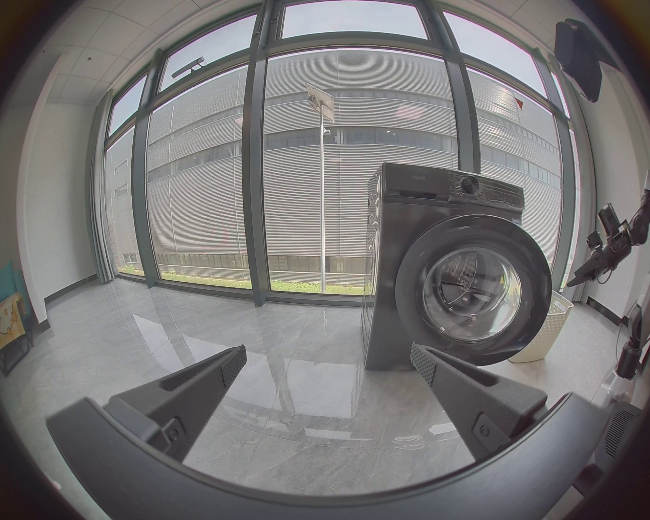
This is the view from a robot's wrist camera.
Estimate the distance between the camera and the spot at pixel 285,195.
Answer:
46 in.
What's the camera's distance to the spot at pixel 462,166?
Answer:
36 in.
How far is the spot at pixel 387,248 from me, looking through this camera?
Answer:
21 in.
